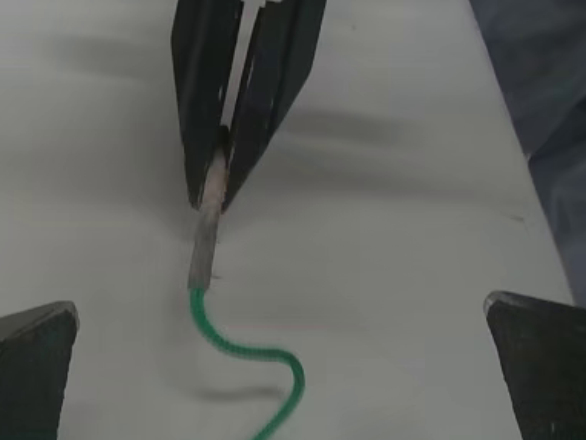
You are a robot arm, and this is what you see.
Question: How far away from the viewer does the spot at (46, 273) sit? [centimeters] Return JSON.
Answer: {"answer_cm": 14.9}

Question: distance camera the spot at (190, 350)
[centimeters] Return JSON.
Answer: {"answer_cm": 14.3}

Question: I'd like the distance from the camera to the spot at (204, 241). [centimeters] Return JSON.
Answer: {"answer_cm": 14.1}

Question: I'm trying to figure out if the spot at (506, 334) or the spot at (249, 270) is closer to the camera. Which? Return JSON.
Answer: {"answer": "spot at (506, 334)"}

Question: Along the viewing direction, how far away is the spot at (126, 281)? [centimeters] Return JSON.
Answer: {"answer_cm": 15.1}

